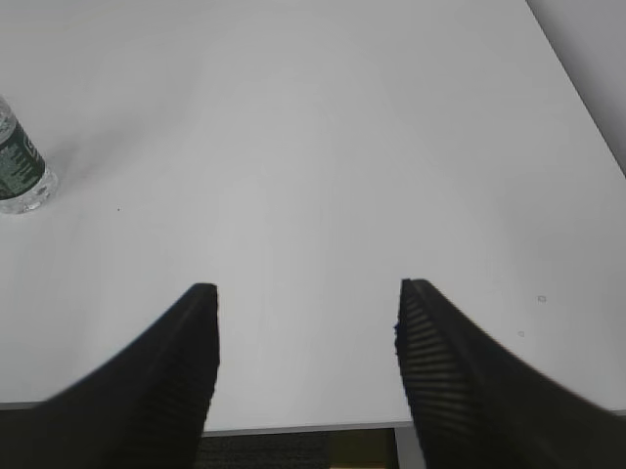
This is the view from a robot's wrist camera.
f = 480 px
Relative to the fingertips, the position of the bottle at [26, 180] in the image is higher.
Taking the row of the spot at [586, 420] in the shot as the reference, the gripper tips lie above it.
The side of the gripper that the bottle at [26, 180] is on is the left.
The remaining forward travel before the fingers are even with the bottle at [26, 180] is 29 cm.
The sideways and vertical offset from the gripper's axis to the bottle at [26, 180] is 23 cm left and 7 cm down.
